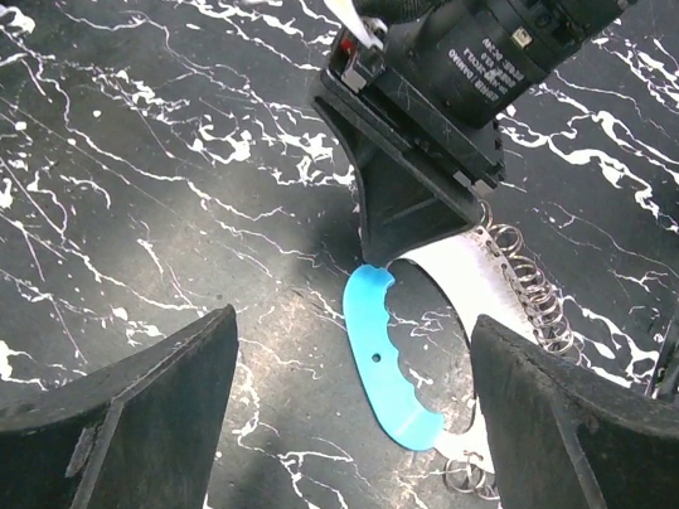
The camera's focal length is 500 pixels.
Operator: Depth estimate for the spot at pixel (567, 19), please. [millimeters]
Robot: Its depth is about 182 millimeters.
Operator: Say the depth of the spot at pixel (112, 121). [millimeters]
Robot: Roughly 346 millimeters.
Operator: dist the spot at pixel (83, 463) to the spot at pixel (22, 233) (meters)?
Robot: About 0.293 meters apart.
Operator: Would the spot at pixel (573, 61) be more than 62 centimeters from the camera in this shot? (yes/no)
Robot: No.
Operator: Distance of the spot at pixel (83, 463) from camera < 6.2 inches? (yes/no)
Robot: Yes.
